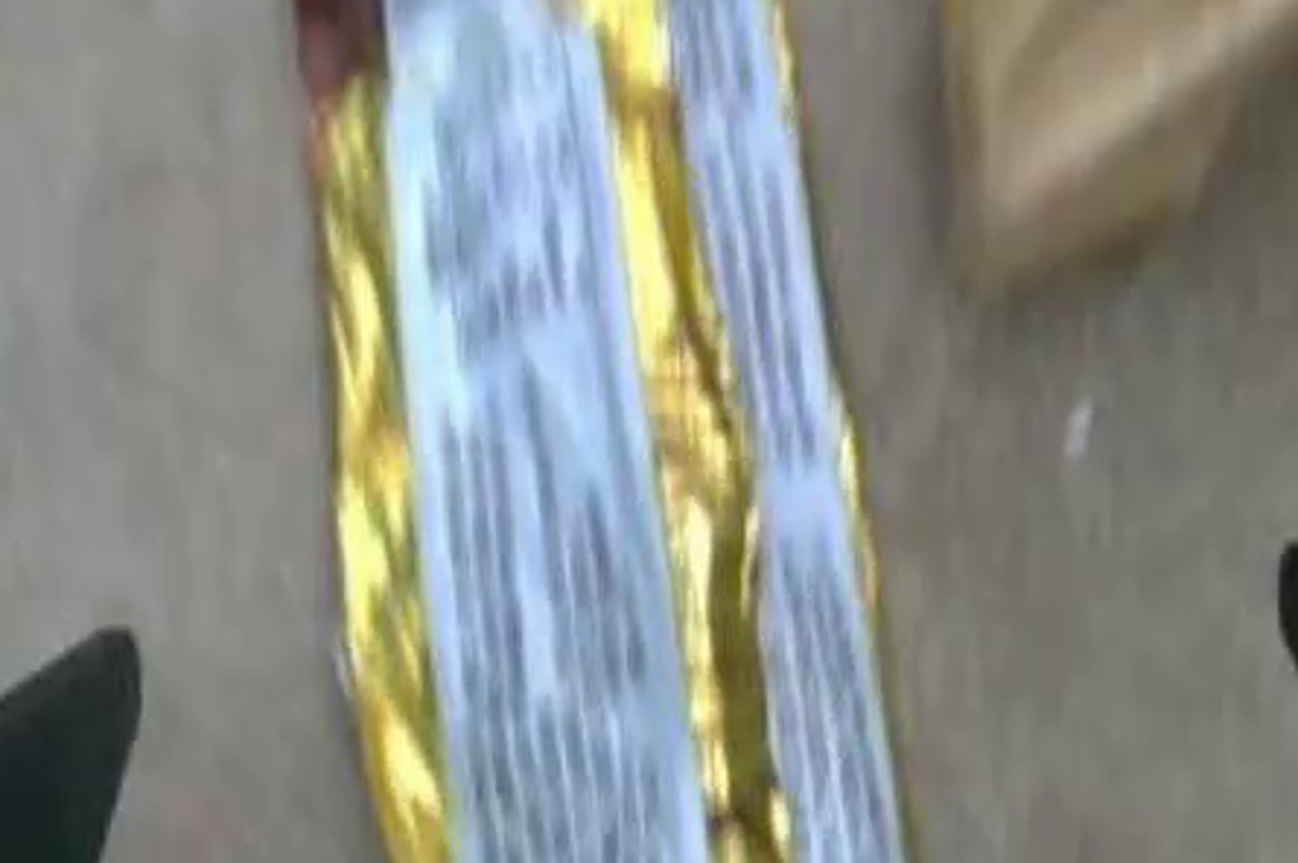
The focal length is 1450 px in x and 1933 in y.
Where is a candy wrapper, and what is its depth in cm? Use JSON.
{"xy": [605, 561], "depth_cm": 18.6}
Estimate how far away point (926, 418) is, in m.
0.197
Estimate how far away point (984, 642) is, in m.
0.187
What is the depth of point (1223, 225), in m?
0.203
